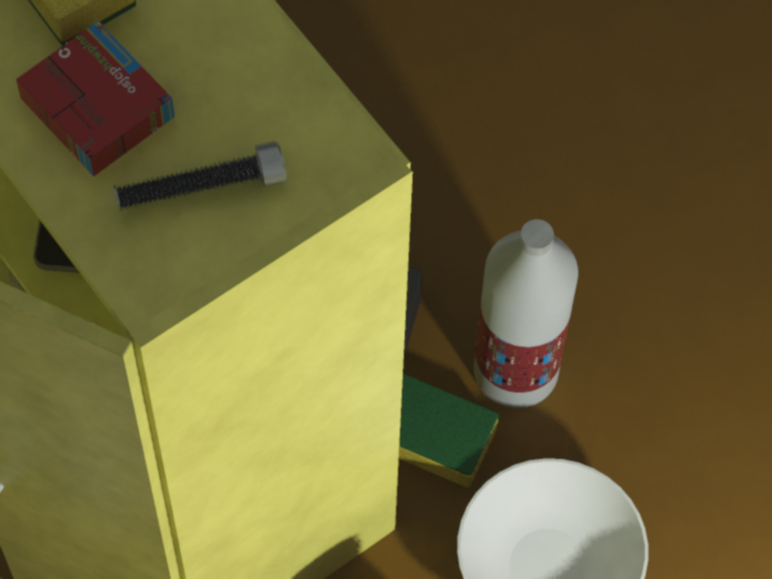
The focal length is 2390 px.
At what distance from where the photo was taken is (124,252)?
167.8cm

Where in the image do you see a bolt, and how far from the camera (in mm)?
[221,175], 1682 mm

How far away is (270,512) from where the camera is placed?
2107mm

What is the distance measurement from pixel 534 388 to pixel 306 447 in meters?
0.443

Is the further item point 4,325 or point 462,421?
point 462,421

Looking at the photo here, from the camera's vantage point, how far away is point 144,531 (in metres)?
1.990

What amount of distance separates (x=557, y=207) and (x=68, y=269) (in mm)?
758

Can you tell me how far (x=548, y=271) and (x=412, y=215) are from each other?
355 mm

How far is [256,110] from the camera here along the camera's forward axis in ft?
5.670

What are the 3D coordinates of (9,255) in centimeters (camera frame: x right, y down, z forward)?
(-30.7, -2.8, 195.3)

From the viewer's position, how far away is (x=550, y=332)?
229.7cm

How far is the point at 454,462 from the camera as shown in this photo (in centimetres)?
238.6

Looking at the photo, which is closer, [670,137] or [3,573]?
[3,573]

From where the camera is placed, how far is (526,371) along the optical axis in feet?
7.770

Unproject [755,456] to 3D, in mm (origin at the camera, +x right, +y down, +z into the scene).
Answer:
(376, 170, 2435)

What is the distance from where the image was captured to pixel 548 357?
7.729 ft

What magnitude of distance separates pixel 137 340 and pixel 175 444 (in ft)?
0.656

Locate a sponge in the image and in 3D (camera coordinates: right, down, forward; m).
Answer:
[443,431], at (0.058, 0.143, 2.400)
